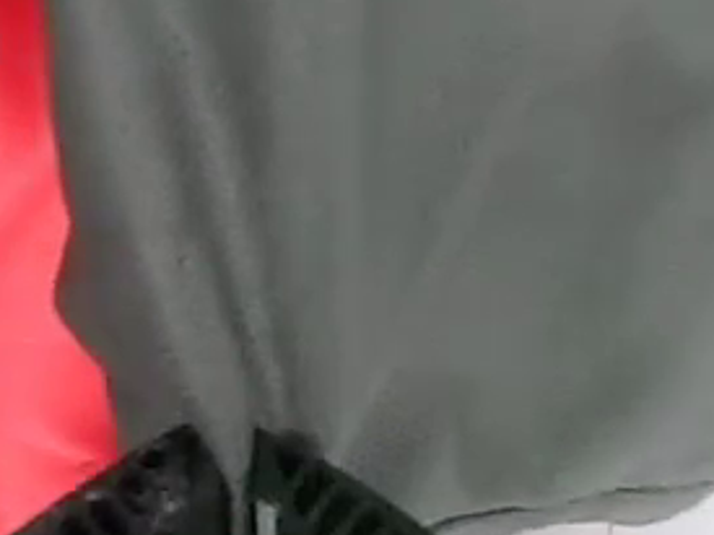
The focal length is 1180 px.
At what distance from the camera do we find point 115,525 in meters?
0.115

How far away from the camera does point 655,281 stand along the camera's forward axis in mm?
220

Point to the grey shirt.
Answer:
[536, 94]

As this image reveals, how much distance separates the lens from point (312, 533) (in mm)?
114

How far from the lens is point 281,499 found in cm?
12.0

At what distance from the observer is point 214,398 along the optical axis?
14.3 centimetres
